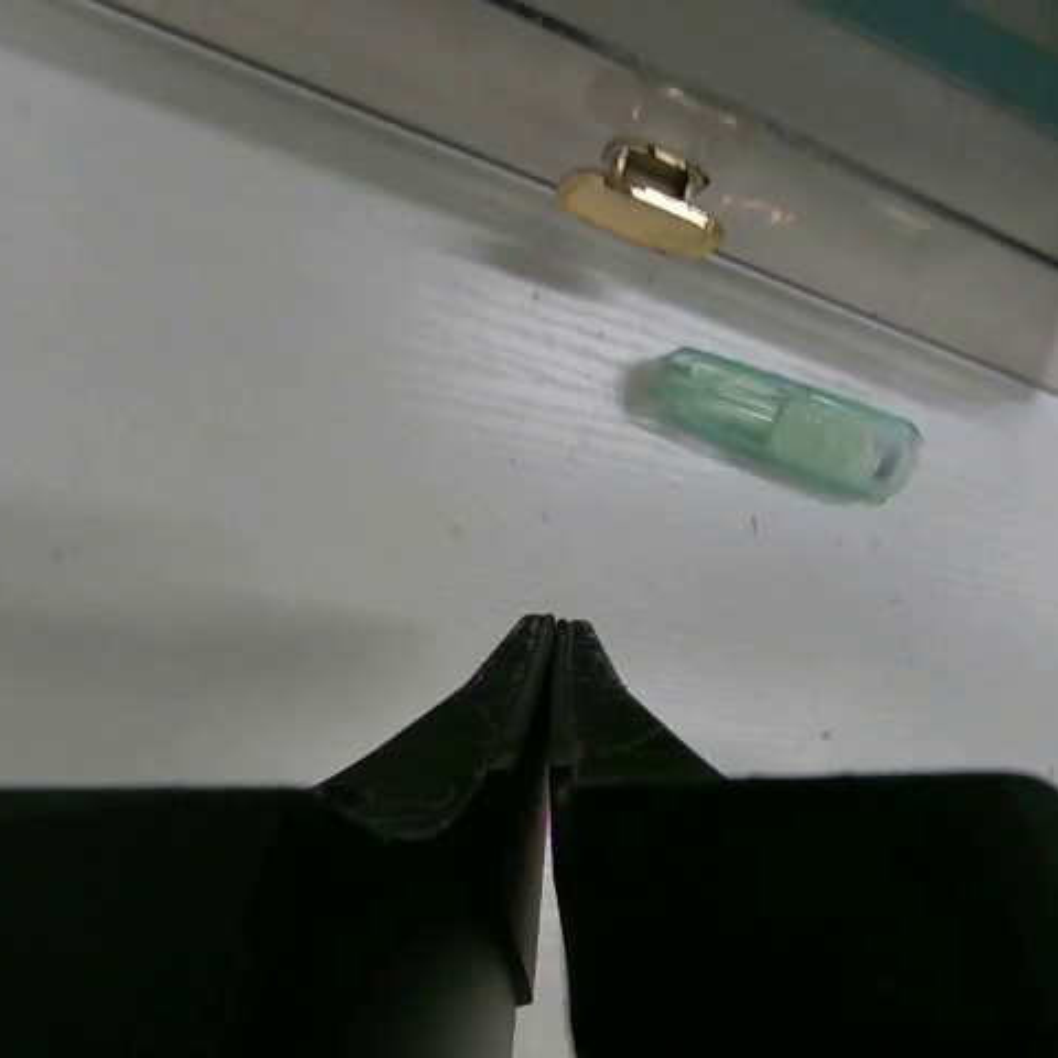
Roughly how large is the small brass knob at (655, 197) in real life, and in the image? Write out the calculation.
Real size: about 3.3 cm
Edge pixels: (578, 169), (717, 220)
Size in pixels = sqrt((717 - 578)^2 + (220 - 169)^2) = 148 px
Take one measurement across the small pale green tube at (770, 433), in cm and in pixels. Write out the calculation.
Real size: about 2.7 cm
Edge pixels: (759, 465), (790, 380)
Size in pixels = sqrt((790 - 759)^2 + (465 - 380)^2) = 90 px
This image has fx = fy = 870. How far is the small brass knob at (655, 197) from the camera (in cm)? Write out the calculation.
Depth = focal length * real size / size in pixels = 870 * 3.3 / 148 = 19.4 cm
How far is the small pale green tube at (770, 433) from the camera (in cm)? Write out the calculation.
Depth = focal length * real size / size in pixels = 870 * 2.7 / 90 = 26.1 cm
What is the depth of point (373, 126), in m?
0.220
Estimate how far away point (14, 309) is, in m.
0.202
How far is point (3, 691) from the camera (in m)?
0.209
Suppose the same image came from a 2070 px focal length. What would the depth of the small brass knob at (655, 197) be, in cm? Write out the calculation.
Depth = focal length * real size / size in pixels = 2070 * 3.3 / 148 = 46.2 cm
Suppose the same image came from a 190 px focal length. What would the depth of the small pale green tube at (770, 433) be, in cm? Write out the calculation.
Depth = focal length * real size / size in pixels = 190 * 2.7 / 90 = 5.7 cm
